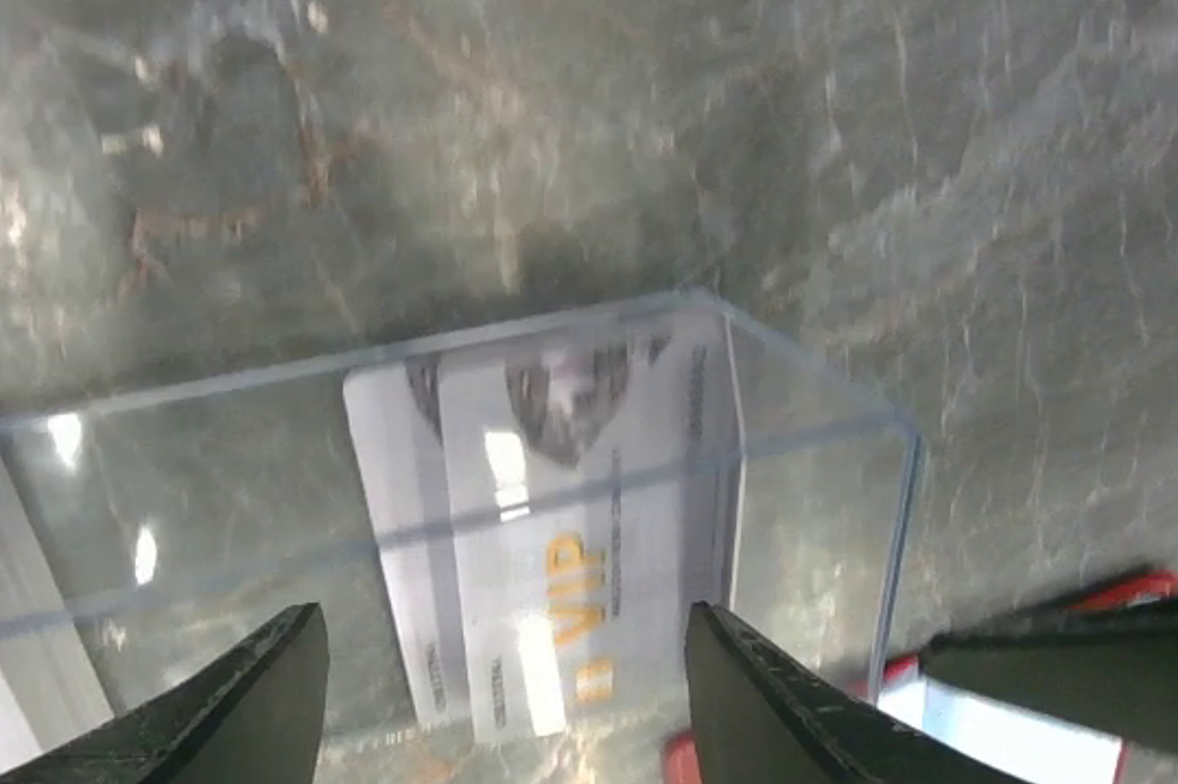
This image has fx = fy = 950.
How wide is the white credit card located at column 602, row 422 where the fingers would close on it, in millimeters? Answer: 64 mm
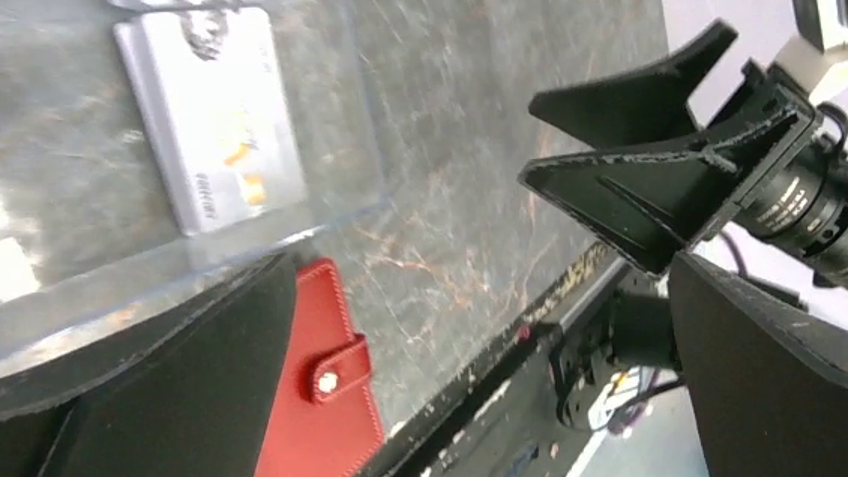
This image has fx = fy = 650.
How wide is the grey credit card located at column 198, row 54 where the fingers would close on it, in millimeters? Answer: 58 mm
